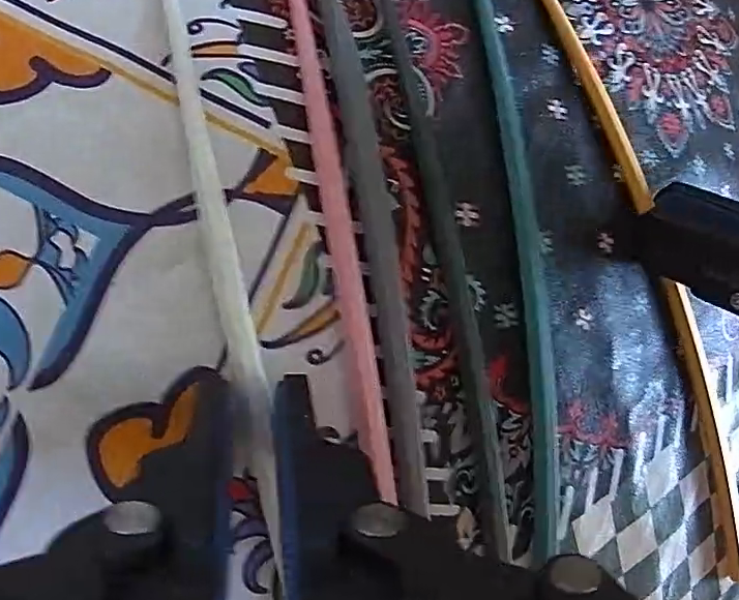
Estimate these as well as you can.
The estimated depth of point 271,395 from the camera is 131 mm.
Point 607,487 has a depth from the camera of 167 mm.
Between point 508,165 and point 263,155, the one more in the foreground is point 263,155.
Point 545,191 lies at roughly 163 mm from the camera.
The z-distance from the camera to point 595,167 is 171 mm.
